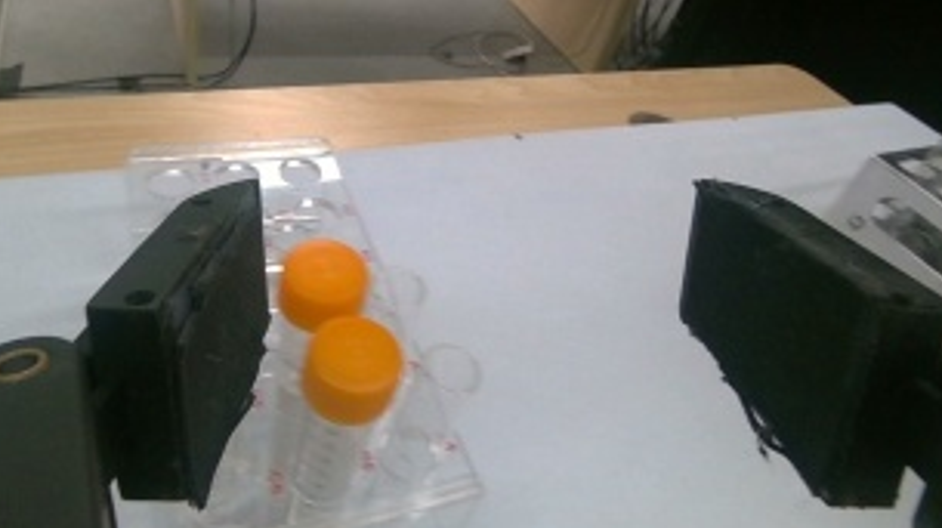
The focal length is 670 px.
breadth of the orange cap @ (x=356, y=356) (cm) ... 1.9
